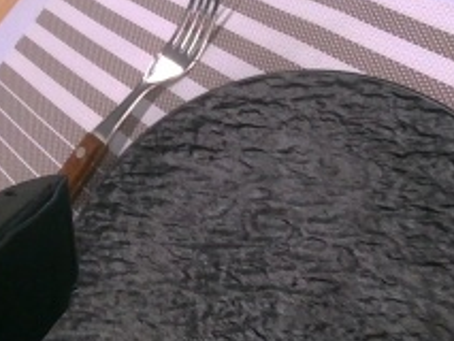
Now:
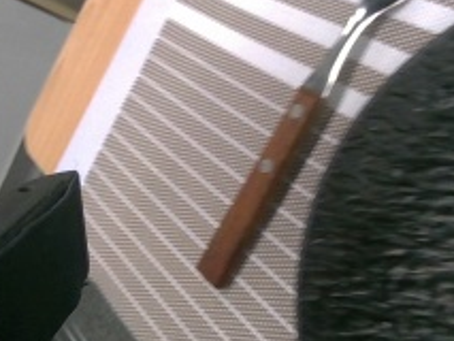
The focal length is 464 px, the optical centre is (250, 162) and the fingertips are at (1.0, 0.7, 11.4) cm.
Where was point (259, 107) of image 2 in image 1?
[59, 145]
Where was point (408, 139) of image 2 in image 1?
[148, 182]
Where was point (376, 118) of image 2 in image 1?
[130, 163]
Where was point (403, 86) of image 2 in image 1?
[151, 140]
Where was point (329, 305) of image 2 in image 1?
[73, 309]
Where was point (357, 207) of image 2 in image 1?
[105, 231]
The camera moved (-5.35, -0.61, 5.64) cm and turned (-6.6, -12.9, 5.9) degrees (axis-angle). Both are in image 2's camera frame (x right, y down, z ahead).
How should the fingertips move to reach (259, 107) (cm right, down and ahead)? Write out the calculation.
In image 1: (59, 145)
Lens distortion: small
Corrected for the turn = (59, 145) rotated by (6.6, 12.9, -5.9) degrees = (168, 107)
Disparity in x = 168 - 259 = -91 px
Pixels from centre = 168 - 250 = -82 px
Depth = (focal length * move right - pixels from centre * move ahead) / disparity = (464 * (-5.35) - (-82) * 5.64) / (-91) = (-2482.4 - (-462.48)) / (-91) = -2019.92 / (-91) = 22.2 cm
Right of the camera = (x - centre x) * depth / focal length = (259 - 250) * 22.2 / 464 = 0.4 cm
Down from the camera = (y - centre y) * depth / focal length = (107 - 162) * 22.2 / 464 = -2.6 cm
Offset = (right, down, depth) - fingertips = (0.4, -2.6, 22.2) - (1.0, 0.7, 11.4) = (-0.6, -3.3, 10.8) cm
Between the fingers? no
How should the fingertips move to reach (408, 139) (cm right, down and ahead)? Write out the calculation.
In image 1: (148, 182)
Lens distortion: small
Corrected for the turn = (148, 182) rotated by (6.6, 12.9, -5.9) degrees = (254, 133)
Disparity in x = 254 - 408 = -154 px
Pixels from centre = 254 - 250 = 4 px
Depth = (focal length * move right - pixels from centre * move ahead) / disparity = (464 * (-5.35) - 4 * 5.64) / (-154) = (-2482.4 - 22.56) / (-154) = -2504.96 / (-154) = 16.3 cm
Right of the camera = (x - centre x) * depth / focal length = (408 - 250) * 16.3 / 464 = 5.6 cm
Down from the camera = (y - centre y) * depth / focal length = (139 - 162) * 16.3 / 464 = -0.8 cm
Offset = (right, down, depth) - fingertips = (5.6, -0.8, 16.3) - (1.0, 0.7, 11.4) = (4.6, -1.5, 4.9) cm
Between the fingers? no
